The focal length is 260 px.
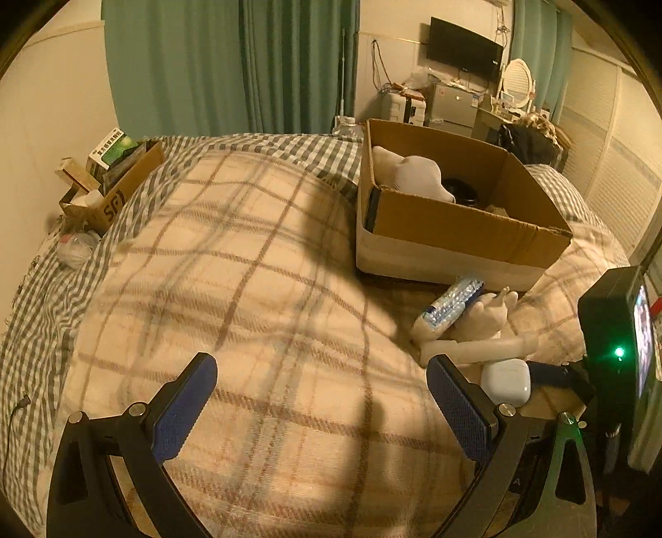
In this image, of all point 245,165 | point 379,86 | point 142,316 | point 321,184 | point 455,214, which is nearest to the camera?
point 142,316

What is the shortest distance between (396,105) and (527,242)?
173.7 centimetres

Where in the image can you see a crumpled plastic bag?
(77, 248)

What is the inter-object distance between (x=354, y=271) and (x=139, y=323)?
0.185 m

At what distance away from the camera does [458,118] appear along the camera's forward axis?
141.1cm

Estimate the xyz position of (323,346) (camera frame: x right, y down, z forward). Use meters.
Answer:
(0.001, 0.038, 0.150)

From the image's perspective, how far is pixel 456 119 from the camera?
142.0 centimetres

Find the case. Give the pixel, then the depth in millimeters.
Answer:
(507,381), 155 millimeters

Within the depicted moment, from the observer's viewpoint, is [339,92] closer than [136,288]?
No

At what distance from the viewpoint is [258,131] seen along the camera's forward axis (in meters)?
1.914

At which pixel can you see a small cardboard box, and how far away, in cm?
(120, 186), 30.5 cm

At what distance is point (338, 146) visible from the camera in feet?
1.225

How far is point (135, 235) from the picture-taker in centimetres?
23.5

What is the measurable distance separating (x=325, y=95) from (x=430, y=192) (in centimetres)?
211.4

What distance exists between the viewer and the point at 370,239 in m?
0.197

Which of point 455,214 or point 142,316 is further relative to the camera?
point 455,214

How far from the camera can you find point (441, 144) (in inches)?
10.78

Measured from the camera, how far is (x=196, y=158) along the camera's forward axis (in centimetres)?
27.7

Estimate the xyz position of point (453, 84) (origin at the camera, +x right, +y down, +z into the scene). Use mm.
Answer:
(981, -1478, 1263)

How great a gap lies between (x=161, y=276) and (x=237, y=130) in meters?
1.963
